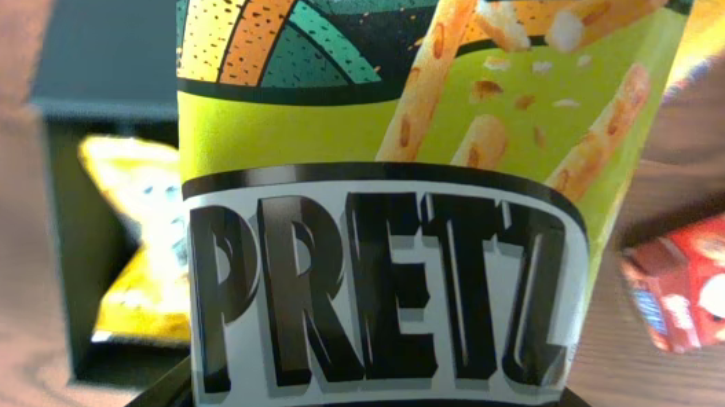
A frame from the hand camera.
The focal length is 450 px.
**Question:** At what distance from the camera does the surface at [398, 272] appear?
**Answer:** around 6.5 cm

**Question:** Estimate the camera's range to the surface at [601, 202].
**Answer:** around 7.2 cm

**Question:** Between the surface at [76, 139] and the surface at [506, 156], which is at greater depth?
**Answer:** the surface at [76, 139]

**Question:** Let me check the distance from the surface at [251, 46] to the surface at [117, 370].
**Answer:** around 30.3 cm

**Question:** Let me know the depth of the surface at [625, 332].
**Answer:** around 32.9 cm

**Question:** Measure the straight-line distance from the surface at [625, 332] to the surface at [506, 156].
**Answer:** around 32.7 cm

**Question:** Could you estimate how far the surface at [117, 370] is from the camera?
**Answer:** around 29.4 cm

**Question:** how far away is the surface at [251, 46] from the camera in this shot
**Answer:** around 7.1 cm

